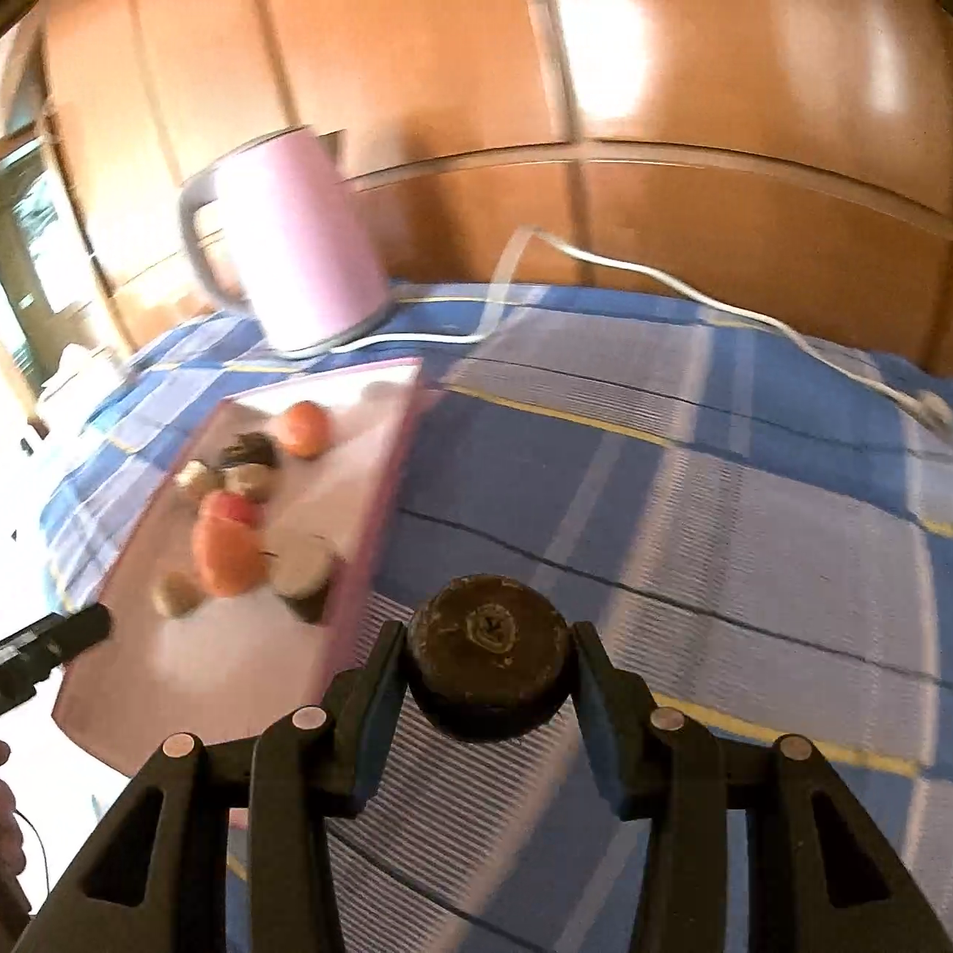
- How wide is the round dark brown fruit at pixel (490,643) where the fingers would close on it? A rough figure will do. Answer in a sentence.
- To fit around the round dark brown fruit at pixel (490,643), the fingers should spread 4 centimetres.
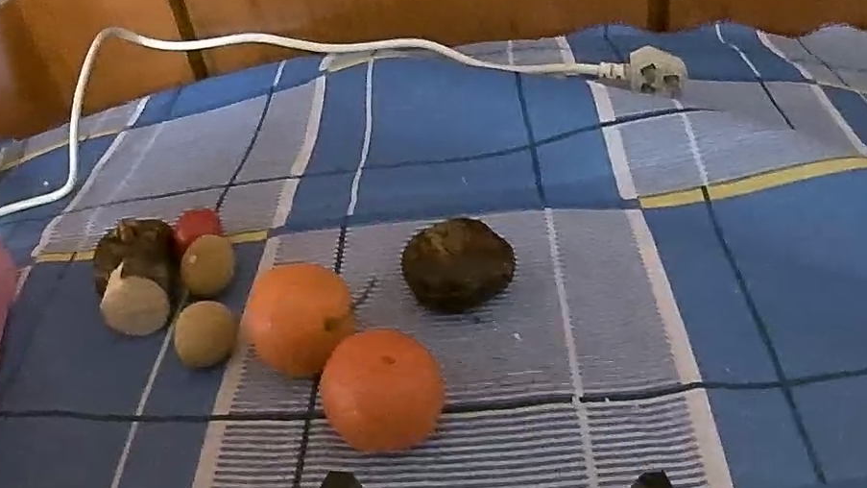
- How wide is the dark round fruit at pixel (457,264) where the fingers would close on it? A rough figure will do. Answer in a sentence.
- To fit around the dark round fruit at pixel (457,264), the fingers should spread 4 centimetres.
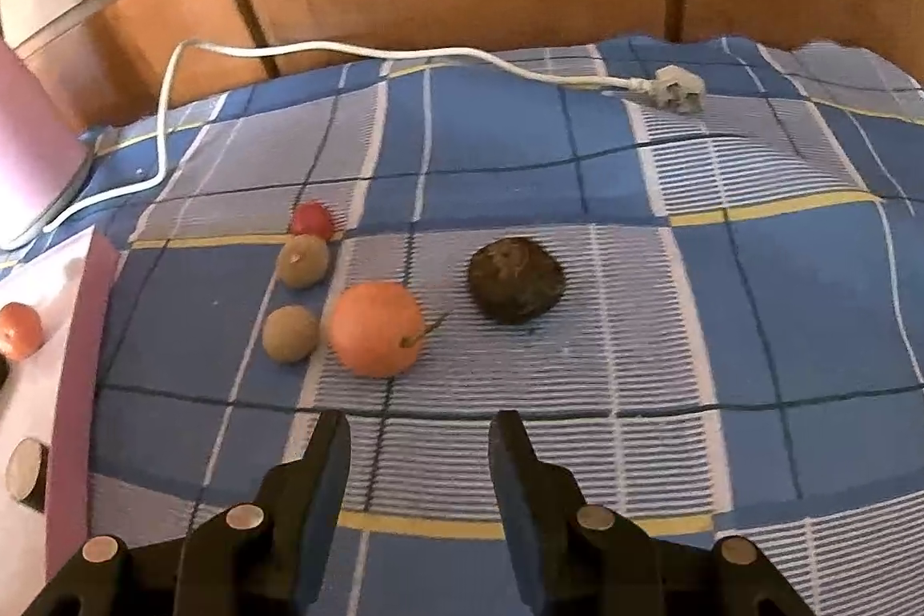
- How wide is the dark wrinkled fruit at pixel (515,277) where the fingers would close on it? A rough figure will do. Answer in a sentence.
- To fit around the dark wrinkled fruit at pixel (515,277), the fingers should spread 4 centimetres.
